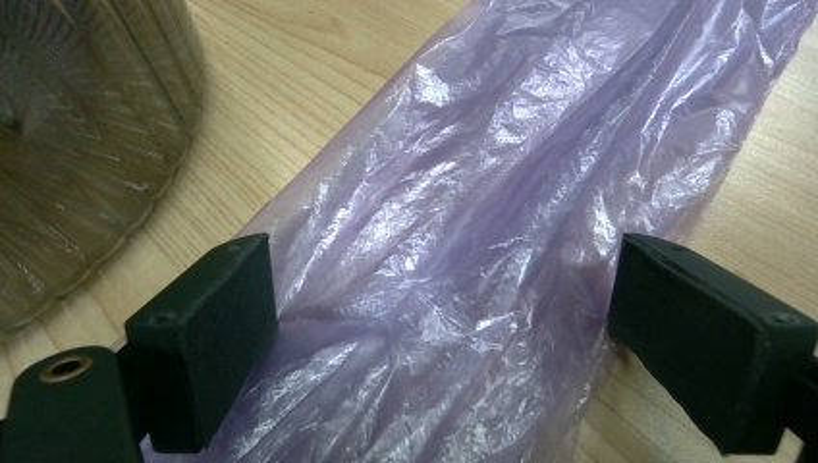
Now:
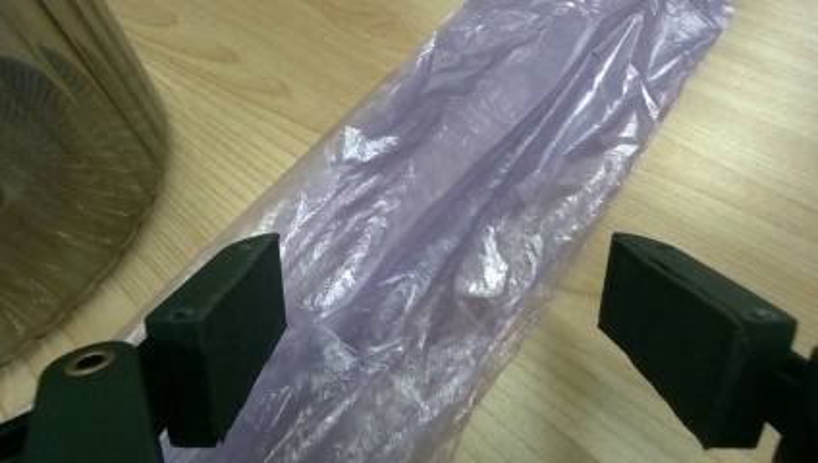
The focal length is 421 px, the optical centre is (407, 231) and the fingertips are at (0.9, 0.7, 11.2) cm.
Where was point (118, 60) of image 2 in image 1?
out of view
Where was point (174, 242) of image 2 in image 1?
[216, 193]
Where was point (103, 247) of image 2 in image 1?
[135, 195]
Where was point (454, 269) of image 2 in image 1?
[559, 233]
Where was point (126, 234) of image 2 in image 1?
[161, 181]
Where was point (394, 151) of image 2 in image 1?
[474, 97]
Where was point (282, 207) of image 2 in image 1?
[346, 156]
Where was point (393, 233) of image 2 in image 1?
[480, 190]
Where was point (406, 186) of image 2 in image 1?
[491, 137]
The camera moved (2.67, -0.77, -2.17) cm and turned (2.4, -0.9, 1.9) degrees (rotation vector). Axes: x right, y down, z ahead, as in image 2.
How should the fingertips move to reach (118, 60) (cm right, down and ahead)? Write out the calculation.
Same point in image 1: out of view, so can't triangulate
Depth: about 13.4 cm
Right of the camera = (x - centre x) * depth / focal length = (118 - 407) * 13.4 / 421 = -9.2 cm
Down from the camera = (y - centre y) * depth / focal length = (60 - 231) * 13.4 / 421 = -5.4 cm
Offset = (right, down, depth) - fingertips = (-9.2, -5.4, 13.4) - (0.9, 0.7, 11.2) = (-10.1, -6.1, 2.2) cm
If I closed now, would that point be between the fingertips? no
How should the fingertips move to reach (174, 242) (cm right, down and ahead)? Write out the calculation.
Same point in image 1: (216, 193)
Lens distortion: small
With the camera's turn undone = (216, 193) rotated by (-2.4, 0.9, -1.9) degrees = (224, 217)
Shift in x = 224 - 174 = 50 px
Pixels from centre = 224 - 407 = -183 px
Depth = (focal length * move right - pixels from centre * move ahead) / shift = (421 * 2.67 - (-183) * (-2.17)) / 50 = (1124.07 - 397.11) / 50 = 726.96 / 50 = 14.5 cm
Right of the camera = (x - centre x) * depth / focal length = (174 - 407) * 14.5 / 421 = -8.0 cm
Down from the camera = (y - centre y) * depth / focal length = (242 - 231) * 14.5 / 421 = 0.4 cm
Offset = (right, down, depth) - fingertips = (-8.0, 0.4, 14.5) - (0.9, 0.7, 11.2) = (-8.9, -0.3, 3.3) cm
If I closed now, would that point be between the fingertips? no
